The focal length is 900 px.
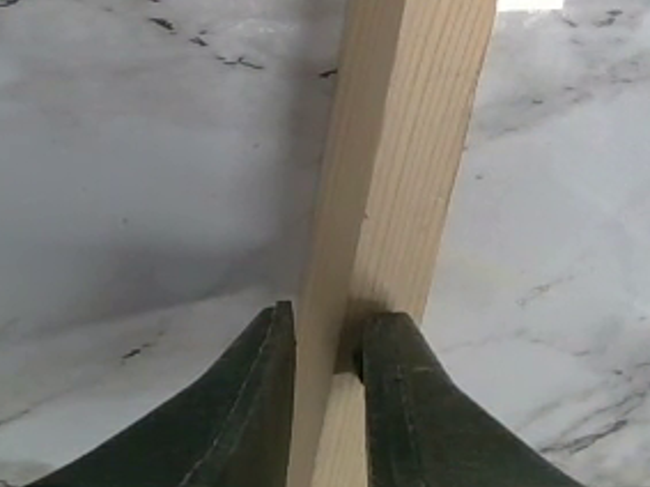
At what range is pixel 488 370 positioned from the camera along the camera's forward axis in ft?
0.641

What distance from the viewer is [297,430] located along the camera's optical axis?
0.163 metres

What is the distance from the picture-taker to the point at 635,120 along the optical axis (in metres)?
0.172

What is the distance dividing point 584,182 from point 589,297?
3.0 centimetres

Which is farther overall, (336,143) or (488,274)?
(488,274)

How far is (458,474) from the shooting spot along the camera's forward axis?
8.1 cm

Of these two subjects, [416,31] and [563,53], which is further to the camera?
[563,53]

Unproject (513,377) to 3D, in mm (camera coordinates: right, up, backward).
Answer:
(42, -30, -199)

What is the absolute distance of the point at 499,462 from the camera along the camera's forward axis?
8.4 cm

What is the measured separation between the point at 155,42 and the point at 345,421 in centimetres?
7.2

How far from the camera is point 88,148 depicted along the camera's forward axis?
13.9cm

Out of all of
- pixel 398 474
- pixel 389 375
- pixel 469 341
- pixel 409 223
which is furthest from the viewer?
pixel 469 341

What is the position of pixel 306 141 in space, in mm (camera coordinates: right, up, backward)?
(-3, 17, -151)

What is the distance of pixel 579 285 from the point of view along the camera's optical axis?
7.54 inches

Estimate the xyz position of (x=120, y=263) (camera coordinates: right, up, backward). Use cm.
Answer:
(-3.4, -0.3, -15.1)

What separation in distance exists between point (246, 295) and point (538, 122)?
0.062 meters

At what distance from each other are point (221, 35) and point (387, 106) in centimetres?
2.8

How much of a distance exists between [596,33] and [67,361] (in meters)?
0.110

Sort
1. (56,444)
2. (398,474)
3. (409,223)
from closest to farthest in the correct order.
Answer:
(398,474) < (409,223) < (56,444)

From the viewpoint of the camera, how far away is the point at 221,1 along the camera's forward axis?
0.439 feet

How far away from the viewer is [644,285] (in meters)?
0.199

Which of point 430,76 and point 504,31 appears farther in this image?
point 504,31

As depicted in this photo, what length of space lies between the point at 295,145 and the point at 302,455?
0.184ft
